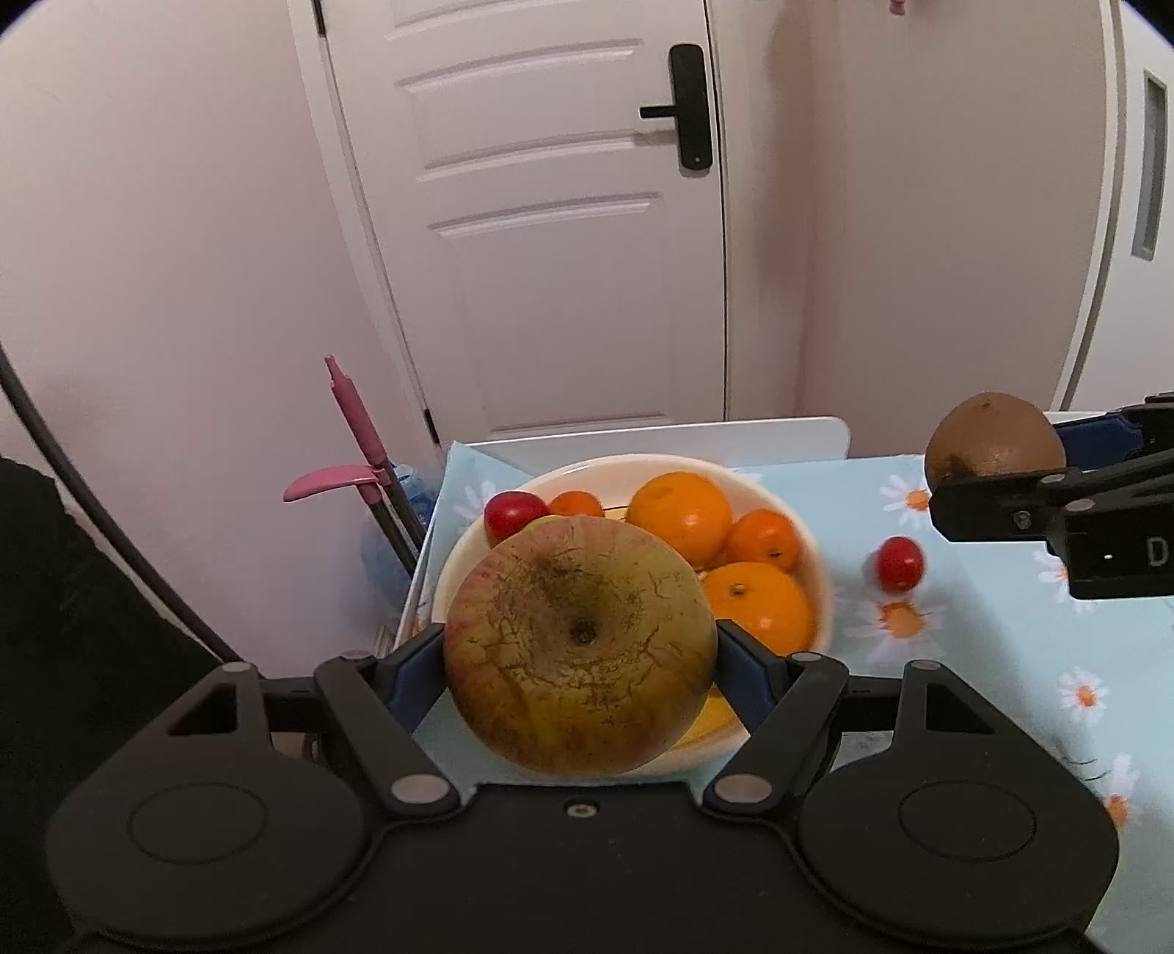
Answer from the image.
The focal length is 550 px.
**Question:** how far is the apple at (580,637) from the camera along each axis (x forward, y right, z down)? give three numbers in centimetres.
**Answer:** (12.7, 0.0, 3.1)

